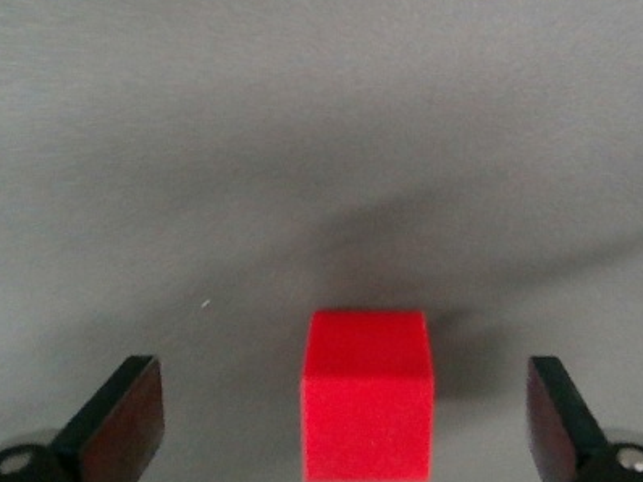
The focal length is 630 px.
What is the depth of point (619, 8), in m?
0.17
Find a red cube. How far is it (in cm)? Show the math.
Position in the image: (365, 397)
Edges: (301, 397), (433, 397)
Apparent size = 433 − 301 = 132 px
Actual size ≈ 3.3 cm
Depth = focal length × actual size ÷ apparent size = 630 × 3.3 ÷ 132 = 15.8 cm
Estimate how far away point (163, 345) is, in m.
0.19
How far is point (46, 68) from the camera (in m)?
0.17
